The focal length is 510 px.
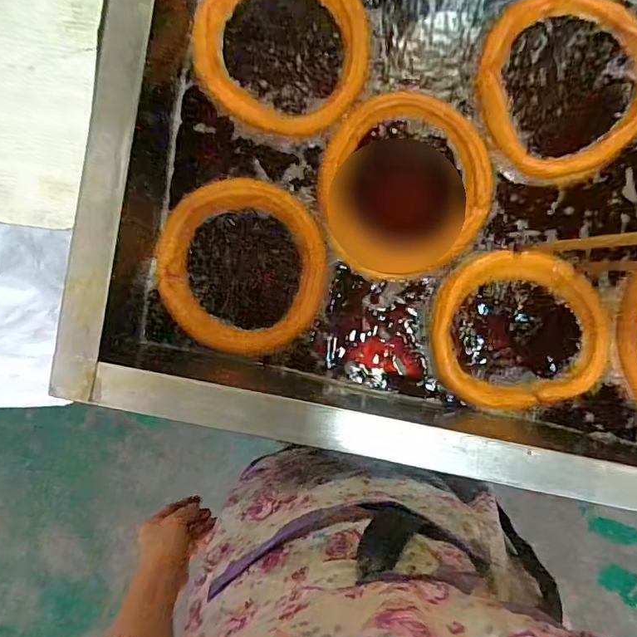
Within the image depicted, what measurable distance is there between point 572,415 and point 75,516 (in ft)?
4.462

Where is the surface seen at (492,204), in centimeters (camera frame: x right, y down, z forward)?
(19.4, -12.5, 57.6)

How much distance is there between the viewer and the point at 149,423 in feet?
4.398

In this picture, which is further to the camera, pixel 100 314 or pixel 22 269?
pixel 22 269

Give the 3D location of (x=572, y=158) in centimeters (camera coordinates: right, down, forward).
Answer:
(28.3, -17.6, 57.8)

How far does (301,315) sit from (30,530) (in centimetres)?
123.7

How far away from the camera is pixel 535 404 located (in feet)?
1.840

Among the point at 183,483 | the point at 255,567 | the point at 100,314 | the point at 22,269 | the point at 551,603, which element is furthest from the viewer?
the point at 183,483

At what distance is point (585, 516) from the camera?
4.512 ft

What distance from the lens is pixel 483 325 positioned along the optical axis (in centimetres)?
56.9

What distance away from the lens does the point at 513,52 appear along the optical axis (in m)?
0.577

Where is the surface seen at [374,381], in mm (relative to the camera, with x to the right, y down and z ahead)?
(65, 73, 576)

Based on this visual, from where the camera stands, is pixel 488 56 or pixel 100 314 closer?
pixel 100 314

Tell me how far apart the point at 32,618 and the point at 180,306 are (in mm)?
1352

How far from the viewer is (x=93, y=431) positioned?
1.351 m

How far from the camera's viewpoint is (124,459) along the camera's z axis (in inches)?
53.50

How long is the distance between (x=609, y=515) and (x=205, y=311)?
132.7 cm

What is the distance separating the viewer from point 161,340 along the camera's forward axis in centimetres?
58.4

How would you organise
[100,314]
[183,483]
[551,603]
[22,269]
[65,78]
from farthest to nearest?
[183,483]
[22,269]
[65,78]
[100,314]
[551,603]

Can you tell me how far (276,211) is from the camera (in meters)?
0.588

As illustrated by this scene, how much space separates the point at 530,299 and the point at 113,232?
0.442m

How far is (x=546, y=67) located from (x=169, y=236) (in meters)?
0.455
